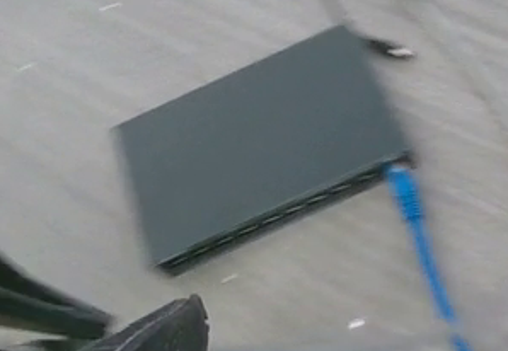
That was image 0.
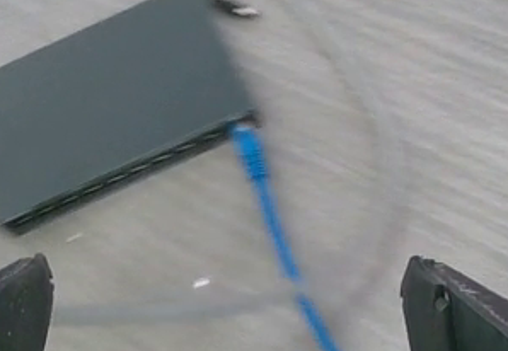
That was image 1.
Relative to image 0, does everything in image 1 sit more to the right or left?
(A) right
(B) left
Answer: B
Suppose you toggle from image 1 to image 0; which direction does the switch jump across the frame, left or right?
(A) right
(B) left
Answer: A
